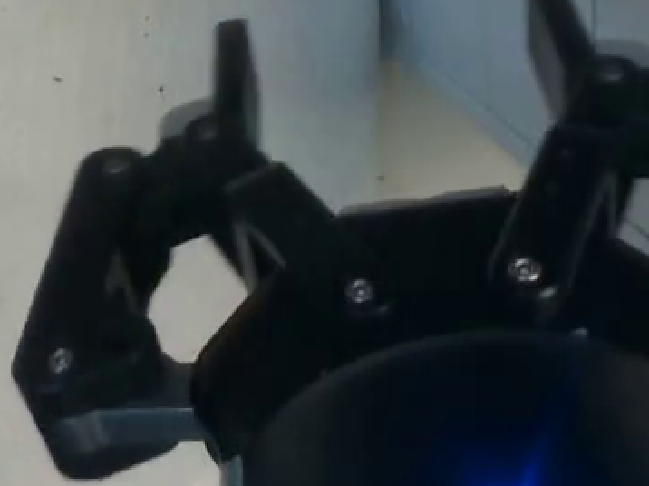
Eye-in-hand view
Q1. camera to pixel (x=8, y=336) distance pls
(Unit: centimetres) Reply in plain English.
A1. I'd say 60.0 cm.

Q2. How far does the camera sit from pixel (x=185, y=461) in centimetres? Reply in plain English.
A2. 72.0 cm.

Q3. What's the range from the camera to pixel (x=55, y=46) in centimetres? Reply in plain English.
A3. The camera is 51.5 cm from pixel (x=55, y=46).

Q4. Along the viewing direction, how far away is pixel (x=640, y=22) in centimetres? Reply in plain English.
A4. Roughly 39.9 cm.

Q5. How far does pixel (x=55, y=46) sit from pixel (x=271, y=9) in centimetres? Reply in plain English.
A5. Approximately 11.2 cm.

